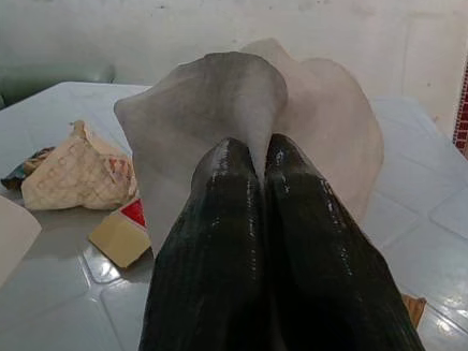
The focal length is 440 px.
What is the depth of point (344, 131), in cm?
13.3
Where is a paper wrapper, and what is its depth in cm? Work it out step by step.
Position in the image: (87, 173)
Endpoints: (47, 156), (107, 208)
Size in pixels = √((107 − 47)² + (208 − 156)²) = 79 px
Actual size ≈ 7.9 cm
Depth = focal length × actual size ÷ size in pixels = 440 × 7.9 ÷ 79 = 44.0 cm
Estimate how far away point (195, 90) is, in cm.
11.8
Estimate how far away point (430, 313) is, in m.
0.31
